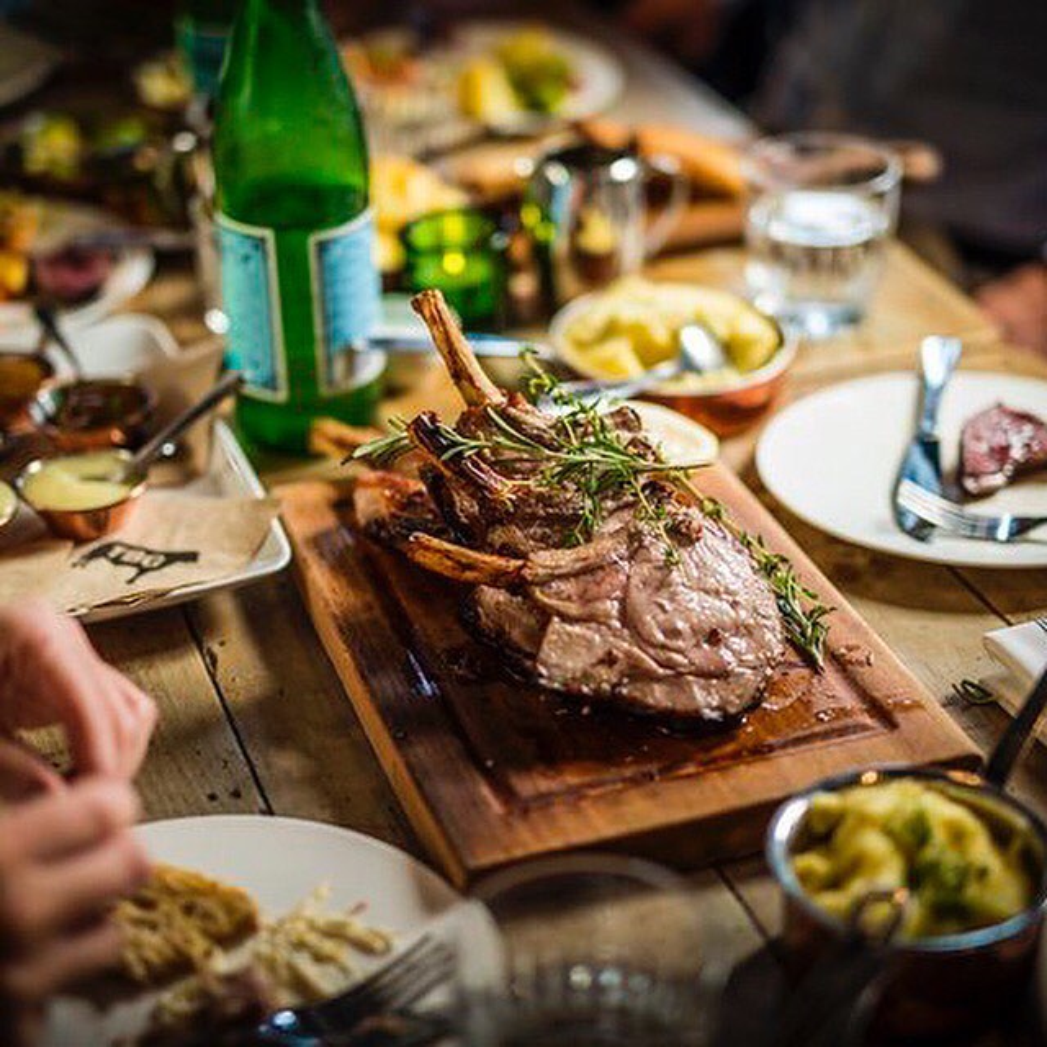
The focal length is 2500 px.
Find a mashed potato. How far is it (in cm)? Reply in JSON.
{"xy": [913, 858], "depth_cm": 80.1}
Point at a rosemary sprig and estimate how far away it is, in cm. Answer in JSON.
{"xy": [611, 478], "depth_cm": 95.0}
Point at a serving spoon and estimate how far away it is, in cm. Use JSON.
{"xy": [121, 473], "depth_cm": 106.7}
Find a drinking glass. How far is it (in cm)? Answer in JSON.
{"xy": [583, 959], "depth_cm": 77.3}
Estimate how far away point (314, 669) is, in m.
0.989
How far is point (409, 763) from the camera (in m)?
0.892
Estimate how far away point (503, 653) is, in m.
0.936
